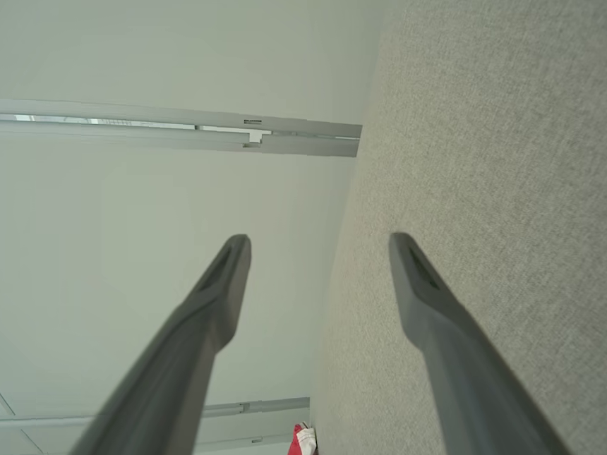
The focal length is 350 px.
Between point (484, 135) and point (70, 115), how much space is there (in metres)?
0.671

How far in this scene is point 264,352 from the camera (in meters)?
1.053

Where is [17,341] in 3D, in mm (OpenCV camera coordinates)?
(-715, 286, 855)

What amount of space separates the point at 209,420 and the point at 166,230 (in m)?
0.782

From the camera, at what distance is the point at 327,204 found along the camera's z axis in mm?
790

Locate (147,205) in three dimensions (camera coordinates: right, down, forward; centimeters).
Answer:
(-32.2, -4.5, 71.4)

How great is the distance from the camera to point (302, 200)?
30.53 inches

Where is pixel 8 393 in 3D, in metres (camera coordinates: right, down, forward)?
(-0.825, 0.465, 0.953)

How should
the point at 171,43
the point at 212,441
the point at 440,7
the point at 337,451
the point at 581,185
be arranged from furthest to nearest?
the point at 212,441
the point at 171,43
the point at 337,451
the point at 440,7
the point at 581,185

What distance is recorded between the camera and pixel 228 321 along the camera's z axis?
0.089 metres

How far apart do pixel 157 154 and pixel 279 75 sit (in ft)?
0.906

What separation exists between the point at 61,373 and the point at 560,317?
1161 mm

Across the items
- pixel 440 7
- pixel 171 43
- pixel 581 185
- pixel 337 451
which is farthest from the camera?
pixel 171 43

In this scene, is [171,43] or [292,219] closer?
[171,43]

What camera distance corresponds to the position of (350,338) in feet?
1.346

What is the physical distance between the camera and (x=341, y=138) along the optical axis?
71.1 cm

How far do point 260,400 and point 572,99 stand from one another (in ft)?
4.148

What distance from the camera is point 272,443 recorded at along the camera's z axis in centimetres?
115.8

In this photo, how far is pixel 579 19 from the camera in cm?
13.5

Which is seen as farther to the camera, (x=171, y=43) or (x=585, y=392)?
(x=171, y=43)

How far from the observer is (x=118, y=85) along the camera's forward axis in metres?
0.599

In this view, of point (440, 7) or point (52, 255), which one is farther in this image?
point (52, 255)

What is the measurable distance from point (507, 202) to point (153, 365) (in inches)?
6.83
